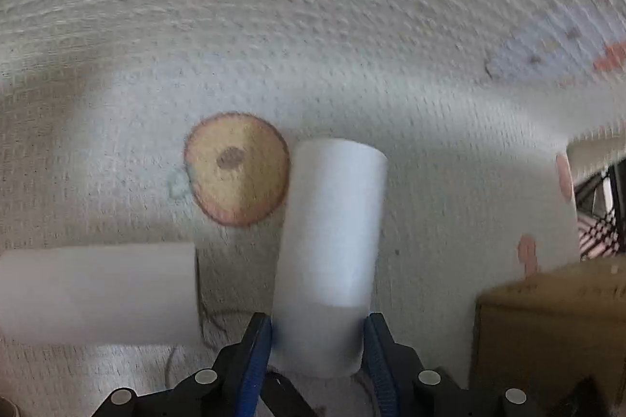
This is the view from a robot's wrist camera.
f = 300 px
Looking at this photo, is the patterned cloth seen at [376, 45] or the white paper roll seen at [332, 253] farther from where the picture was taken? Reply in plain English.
Between the patterned cloth seen at [376, 45] and the white paper roll seen at [332, 253], the one lying at greater depth is the patterned cloth.
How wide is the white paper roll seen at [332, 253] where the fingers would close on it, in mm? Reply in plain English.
The width across the white paper roll seen at [332, 253] works out to 41 mm.
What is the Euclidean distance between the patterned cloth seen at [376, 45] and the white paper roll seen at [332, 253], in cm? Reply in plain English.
The vector from the patterned cloth seen at [376, 45] to the white paper roll seen at [332, 253] has a length of 14.3 cm.
